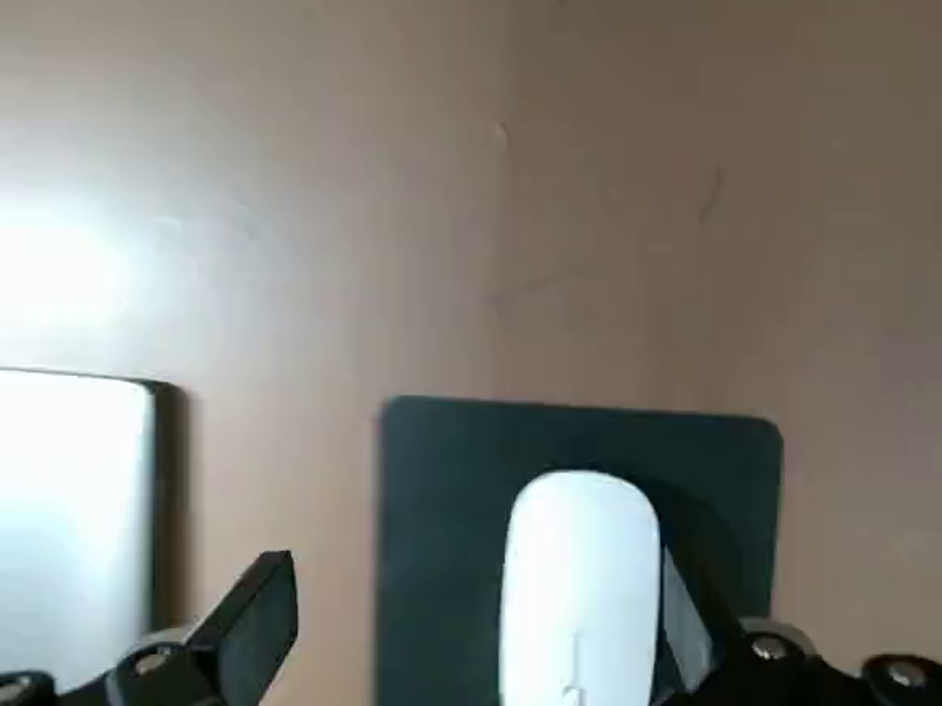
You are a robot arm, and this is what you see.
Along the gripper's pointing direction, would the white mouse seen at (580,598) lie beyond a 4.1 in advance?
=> nope
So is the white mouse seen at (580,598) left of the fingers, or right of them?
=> Right.
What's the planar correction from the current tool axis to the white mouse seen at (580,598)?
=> Right by 1.2 in and down by 2.1 in.
